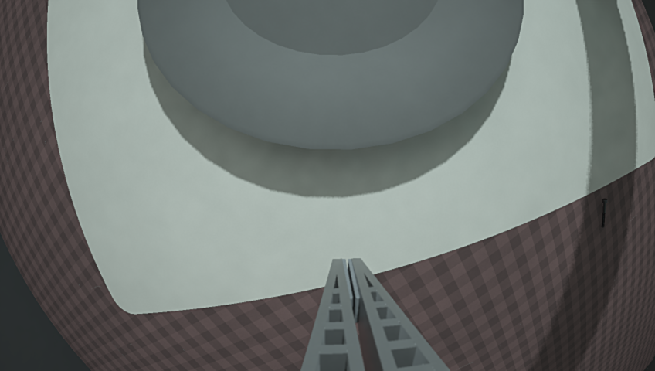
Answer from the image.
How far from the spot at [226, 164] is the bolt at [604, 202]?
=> 11.7 inches
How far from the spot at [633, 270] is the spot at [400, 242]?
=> 12.6 inches
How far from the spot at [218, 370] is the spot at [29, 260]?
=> 9.5 inches
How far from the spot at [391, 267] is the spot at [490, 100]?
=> 4.8 inches
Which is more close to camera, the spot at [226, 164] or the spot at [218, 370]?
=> The spot at [226, 164] is closer to the camera.
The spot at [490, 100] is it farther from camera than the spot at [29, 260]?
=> no
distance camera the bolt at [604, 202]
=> It's about 6.4 inches away.
